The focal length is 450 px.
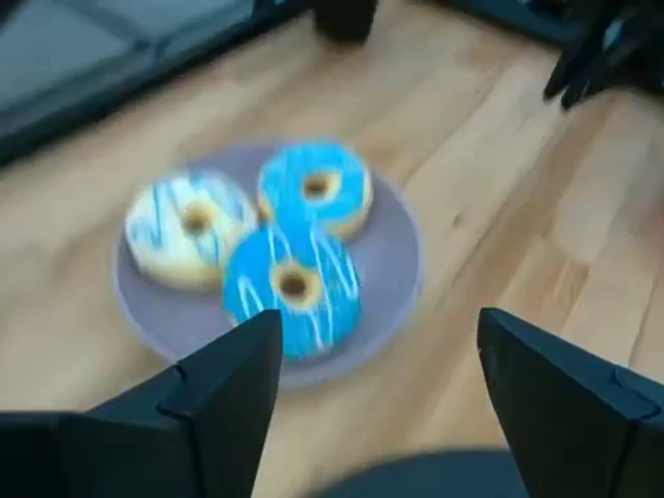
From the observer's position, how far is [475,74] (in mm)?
484

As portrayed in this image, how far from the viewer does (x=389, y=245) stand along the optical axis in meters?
0.317

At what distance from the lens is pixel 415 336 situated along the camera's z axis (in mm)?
288

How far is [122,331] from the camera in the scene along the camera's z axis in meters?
0.278

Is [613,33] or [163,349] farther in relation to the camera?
[613,33]

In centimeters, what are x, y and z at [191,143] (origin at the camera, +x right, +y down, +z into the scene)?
(-12.0, -9.0, 38.7)

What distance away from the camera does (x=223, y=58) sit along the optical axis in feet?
1.534

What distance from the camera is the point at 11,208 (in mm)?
332

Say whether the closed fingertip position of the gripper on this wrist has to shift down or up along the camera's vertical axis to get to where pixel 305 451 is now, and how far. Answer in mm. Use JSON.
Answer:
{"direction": "down", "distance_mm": 90}

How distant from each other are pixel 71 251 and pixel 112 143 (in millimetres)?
114

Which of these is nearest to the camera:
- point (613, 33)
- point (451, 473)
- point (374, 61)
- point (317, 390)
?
point (451, 473)

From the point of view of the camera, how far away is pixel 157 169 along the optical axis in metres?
0.365

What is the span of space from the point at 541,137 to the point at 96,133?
404 millimetres

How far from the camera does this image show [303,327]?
0.250m

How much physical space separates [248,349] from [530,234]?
319 mm

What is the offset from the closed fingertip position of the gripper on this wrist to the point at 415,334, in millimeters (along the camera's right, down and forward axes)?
(42, 35, 180)

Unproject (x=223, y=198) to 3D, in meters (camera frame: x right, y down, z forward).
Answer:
(-0.072, -0.033, 0.301)

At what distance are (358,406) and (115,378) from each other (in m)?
0.142

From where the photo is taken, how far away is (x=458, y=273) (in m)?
0.321

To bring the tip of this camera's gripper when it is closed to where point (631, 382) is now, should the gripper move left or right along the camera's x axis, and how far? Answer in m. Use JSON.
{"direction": "right", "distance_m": 0.033}

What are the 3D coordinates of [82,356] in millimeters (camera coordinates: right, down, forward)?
(-148, 64, 267)

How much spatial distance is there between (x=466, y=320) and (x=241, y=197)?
17.3 cm

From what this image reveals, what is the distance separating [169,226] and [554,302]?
26.4 cm

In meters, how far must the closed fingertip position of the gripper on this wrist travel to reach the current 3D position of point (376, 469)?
0.161

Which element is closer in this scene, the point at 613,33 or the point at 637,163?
the point at 613,33

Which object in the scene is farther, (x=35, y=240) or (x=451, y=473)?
(x=35, y=240)

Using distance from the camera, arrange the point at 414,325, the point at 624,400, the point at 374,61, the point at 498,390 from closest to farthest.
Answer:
the point at 624,400 < the point at 498,390 < the point at 414,325 < the point at 374,61
